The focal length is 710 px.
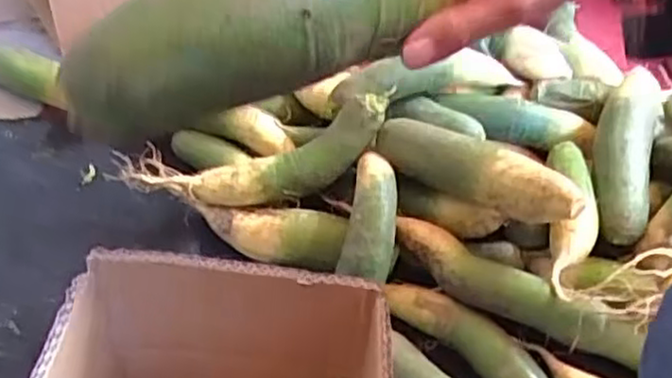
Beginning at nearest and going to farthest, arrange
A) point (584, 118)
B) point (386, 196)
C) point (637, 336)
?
point (637, 336), point (386, 196), point (584, 118)

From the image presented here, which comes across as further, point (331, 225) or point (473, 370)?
point (331, 225)

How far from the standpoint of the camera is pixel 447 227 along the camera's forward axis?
76.1 centimetres

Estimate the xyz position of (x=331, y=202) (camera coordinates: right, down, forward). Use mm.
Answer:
(-5, 15, 796)

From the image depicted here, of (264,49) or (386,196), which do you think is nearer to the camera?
(264,49)

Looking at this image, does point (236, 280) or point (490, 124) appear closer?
point (236, 280)

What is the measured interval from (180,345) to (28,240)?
49.2cm

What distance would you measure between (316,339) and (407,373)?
0.318m

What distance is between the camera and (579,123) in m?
0.849

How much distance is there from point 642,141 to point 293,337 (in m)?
0.556

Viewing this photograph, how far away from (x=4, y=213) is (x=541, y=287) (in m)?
0.590

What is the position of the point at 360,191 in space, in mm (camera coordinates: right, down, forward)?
(26, 3, 738)

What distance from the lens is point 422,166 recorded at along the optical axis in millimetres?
746

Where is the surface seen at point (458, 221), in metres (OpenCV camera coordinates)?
(0.131, 0.035, 0.755)

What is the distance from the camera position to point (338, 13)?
0.293 meters

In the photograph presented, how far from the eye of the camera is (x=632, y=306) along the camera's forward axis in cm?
66.3

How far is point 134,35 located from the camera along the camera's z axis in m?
0.252

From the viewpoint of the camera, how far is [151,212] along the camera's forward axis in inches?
32.18

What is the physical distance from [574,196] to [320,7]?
1.384 feet

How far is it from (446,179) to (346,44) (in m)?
0.464

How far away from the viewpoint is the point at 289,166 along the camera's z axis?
76.4 centimetres

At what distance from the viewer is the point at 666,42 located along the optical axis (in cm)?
37.6

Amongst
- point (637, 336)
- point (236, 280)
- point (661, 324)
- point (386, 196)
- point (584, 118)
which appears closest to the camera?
point (661, 324)
